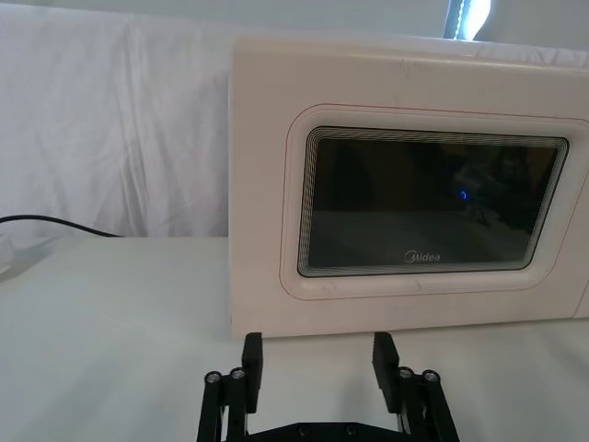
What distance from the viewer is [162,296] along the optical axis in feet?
1.28

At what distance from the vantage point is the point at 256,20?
70.5 centimetres

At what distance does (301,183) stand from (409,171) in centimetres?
8.7

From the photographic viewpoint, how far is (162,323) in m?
0.35

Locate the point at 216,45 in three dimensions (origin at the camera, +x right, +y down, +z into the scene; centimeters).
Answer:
(-11.5, -25.0, 51.7)

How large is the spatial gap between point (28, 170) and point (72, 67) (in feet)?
0.55

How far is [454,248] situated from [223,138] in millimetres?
381

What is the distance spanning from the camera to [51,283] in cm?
40.3

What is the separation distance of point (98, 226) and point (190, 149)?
0.19 m

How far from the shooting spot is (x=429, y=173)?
0.29 m

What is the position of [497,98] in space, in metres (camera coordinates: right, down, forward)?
(0.148, -0.090, 0.267)

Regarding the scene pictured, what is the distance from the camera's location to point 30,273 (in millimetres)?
418

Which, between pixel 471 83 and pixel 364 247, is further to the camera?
pixel 364 247

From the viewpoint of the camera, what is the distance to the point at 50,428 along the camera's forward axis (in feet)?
0.79

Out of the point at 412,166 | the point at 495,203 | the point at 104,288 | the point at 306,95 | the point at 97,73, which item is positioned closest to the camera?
the point at 306,95

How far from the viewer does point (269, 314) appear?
0.31m

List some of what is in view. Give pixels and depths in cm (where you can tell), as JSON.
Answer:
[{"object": "microwave door", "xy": [268, 184], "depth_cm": 26.2}, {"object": "black cable", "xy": [54, 219]}]

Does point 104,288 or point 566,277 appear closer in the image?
point 566,277
